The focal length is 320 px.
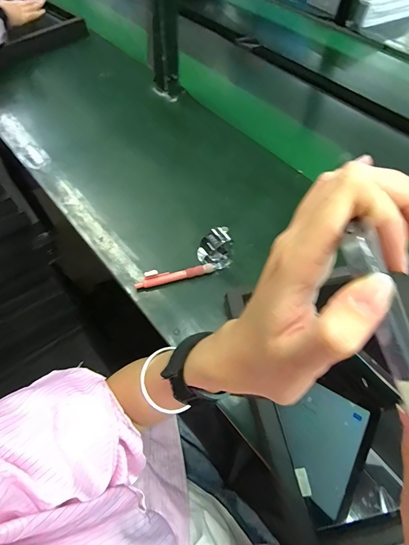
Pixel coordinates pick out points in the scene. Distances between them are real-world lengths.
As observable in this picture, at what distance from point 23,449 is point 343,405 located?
1.318 ft

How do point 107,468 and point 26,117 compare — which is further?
point 26,117

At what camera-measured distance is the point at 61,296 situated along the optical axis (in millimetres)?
912

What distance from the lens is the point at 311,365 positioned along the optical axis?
0.127 m

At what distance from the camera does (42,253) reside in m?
0.789

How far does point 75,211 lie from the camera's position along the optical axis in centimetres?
55.2

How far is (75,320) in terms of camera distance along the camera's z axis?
3.191ft

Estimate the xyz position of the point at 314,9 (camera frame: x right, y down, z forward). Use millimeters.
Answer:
(417, -1003, 1209)

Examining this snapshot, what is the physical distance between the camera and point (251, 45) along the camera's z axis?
2.952ft

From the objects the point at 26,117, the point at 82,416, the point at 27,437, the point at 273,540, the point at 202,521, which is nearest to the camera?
the point at 27,437

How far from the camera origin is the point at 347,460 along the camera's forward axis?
0.423m

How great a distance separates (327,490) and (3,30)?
46.44 inches

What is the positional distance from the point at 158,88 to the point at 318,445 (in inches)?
30.49

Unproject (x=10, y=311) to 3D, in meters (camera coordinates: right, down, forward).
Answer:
(-0.514, 0.103, 0.842)

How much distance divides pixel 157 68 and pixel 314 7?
0.895 meters

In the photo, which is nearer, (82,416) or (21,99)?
(82,416)

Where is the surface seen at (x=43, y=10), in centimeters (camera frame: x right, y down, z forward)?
(-45.5, -74.2, 89.9)

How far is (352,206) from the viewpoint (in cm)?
12.8

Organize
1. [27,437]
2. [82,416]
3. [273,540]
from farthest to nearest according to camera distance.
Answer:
[273,540], [82,416], [27,437]

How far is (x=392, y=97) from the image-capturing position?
1080mm

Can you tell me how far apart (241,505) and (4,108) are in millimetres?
955

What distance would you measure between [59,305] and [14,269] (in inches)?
7.39

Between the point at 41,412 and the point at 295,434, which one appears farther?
the point at 295,434
